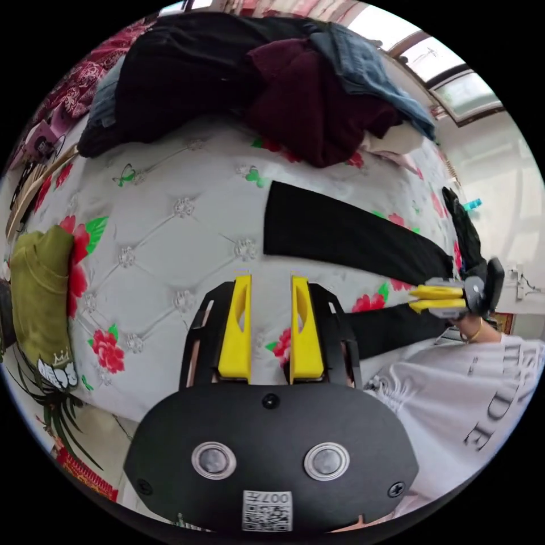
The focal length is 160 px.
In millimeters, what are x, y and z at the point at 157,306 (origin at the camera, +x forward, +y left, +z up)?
(195, 172, -44)

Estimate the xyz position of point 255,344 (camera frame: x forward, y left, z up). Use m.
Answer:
(0.231, 0.029, -0.103)

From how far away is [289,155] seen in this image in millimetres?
260

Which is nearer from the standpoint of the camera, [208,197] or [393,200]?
[208,197]

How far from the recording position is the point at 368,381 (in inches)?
11.19

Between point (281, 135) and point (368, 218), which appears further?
point (368, 218)

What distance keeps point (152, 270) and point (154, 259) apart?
1.7cm

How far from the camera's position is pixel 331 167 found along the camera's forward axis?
285 millimetres

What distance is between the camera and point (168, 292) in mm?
201

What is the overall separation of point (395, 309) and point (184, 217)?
465 mm

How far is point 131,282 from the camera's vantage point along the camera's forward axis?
184 millimetres

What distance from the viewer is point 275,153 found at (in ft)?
0.827

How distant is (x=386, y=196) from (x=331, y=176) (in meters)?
0.185

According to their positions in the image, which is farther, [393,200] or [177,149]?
[393,200]

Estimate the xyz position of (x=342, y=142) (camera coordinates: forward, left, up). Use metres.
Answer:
(0.240, -0.140, 0.276)

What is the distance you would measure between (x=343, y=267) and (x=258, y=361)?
21.8 cm

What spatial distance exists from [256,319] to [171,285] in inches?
5.35

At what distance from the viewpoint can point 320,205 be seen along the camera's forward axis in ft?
0.870

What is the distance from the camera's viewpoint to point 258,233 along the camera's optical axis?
239mm

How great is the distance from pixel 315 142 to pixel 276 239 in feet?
0.682

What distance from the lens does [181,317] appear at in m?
0.205
